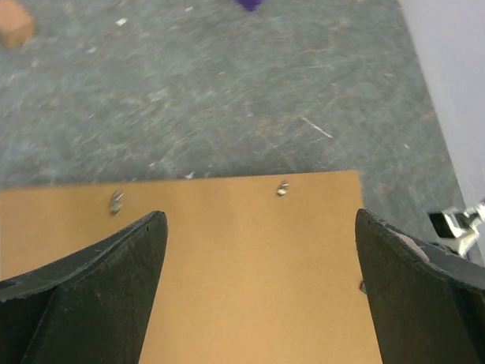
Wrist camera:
Question: Is the small wooden cube at 6,16 leftward or rightward of the gripper?
Options: left | right
Answer: left

Question: How far does the brown backing board at 262,302 sit from the gripper fingertips?
Options: 0.257 meters | 1.060 meters | 0.126 meters | 0.522 meters
Answer: 0.257 meters

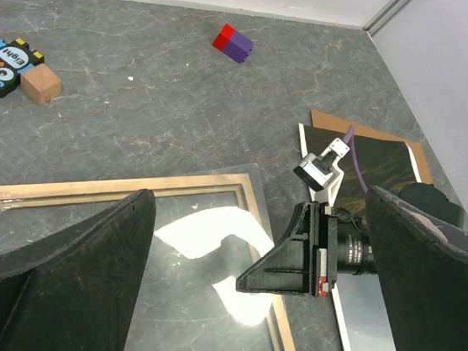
Question: Is the small wooden block at 41,81 leftward or rightward of the gripper?
Options: right | left
Answer: left

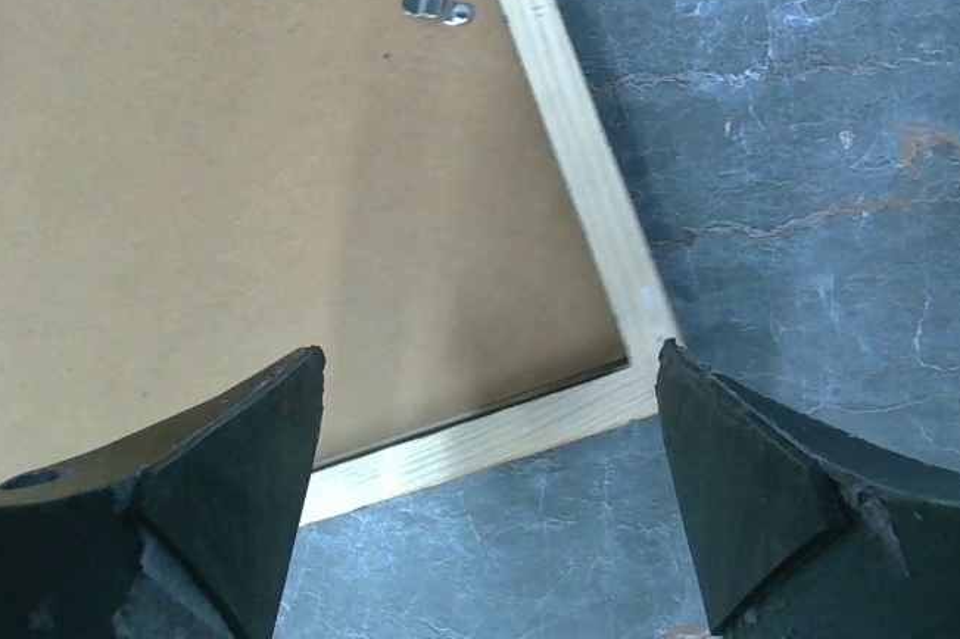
Question: Is the small metal clip at 427,5 leftward or rightward of the gripper?
Options: right | left
Answer: left

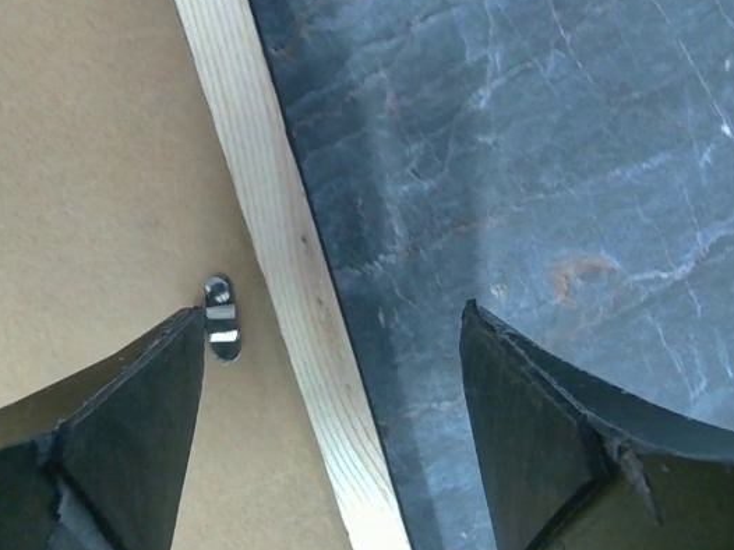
Question: Is the small metal clip at 225,339 leftward or rightward of the gripper?
Options: right | left
Answer: left

